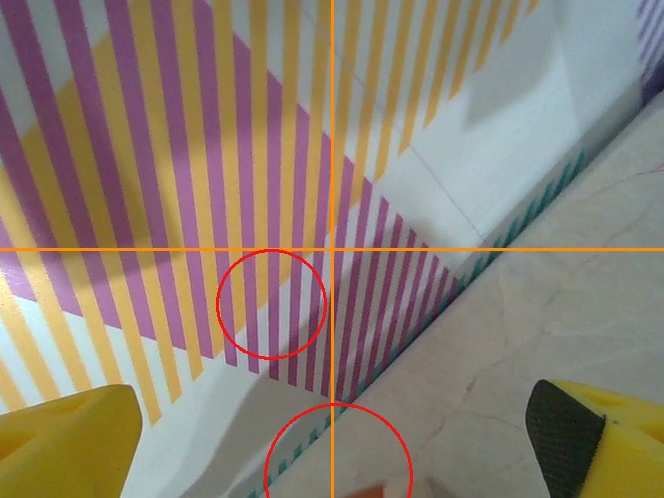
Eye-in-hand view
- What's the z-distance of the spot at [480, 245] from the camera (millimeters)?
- 194mm or so.
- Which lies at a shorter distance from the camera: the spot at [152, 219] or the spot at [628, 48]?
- Going with the spot at [152, 219].
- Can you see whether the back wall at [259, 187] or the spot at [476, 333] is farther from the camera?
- the spot at [476, 333]
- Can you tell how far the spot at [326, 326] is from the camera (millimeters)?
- Roughly 172mm from the viewpoint.
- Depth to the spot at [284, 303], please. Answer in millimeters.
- It's about 154mm away.
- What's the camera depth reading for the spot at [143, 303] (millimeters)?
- Depth: 125mm.
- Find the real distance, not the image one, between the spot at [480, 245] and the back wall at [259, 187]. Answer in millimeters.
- Looks like 118mm.
